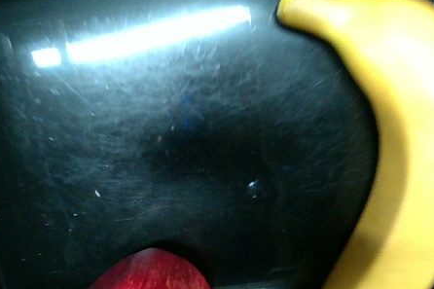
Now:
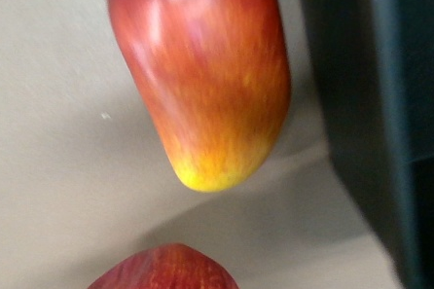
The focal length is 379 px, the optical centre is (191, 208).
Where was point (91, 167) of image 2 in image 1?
out of view
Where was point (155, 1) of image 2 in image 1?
out of view
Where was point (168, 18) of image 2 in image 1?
out of view
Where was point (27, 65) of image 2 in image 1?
out of view
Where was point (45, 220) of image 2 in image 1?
out of view
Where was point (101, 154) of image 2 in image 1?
out of view
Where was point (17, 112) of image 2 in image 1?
out of view
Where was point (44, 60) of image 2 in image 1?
out of view
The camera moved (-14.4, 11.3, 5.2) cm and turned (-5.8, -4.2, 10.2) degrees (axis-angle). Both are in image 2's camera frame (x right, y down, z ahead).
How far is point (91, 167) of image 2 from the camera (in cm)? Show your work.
Same point in image 1: out of view, so can't triangulate
Depth by eye ≈ 20.2 cm
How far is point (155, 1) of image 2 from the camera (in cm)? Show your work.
Same point in image 1: out of view, so can't triangulate
Depth by eye ≈ 12.0 cm
